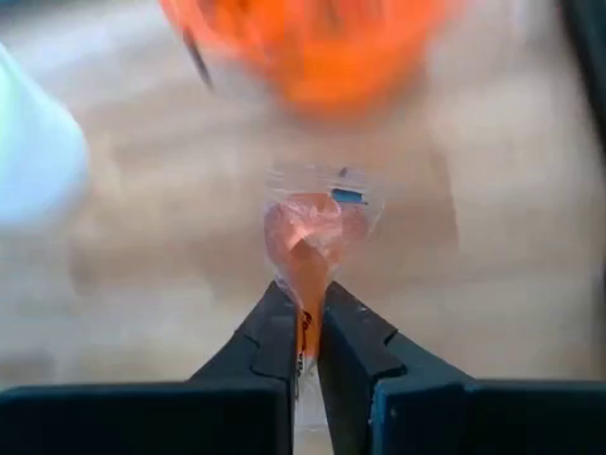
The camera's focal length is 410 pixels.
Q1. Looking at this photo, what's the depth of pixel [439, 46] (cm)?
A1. Around 29.6 centimeters.

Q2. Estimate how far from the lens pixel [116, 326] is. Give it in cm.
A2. Around 30.3 centimeters.

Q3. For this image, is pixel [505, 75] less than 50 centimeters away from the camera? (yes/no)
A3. Yes.

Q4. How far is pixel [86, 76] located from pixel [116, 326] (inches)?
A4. Around 8.7 inches.

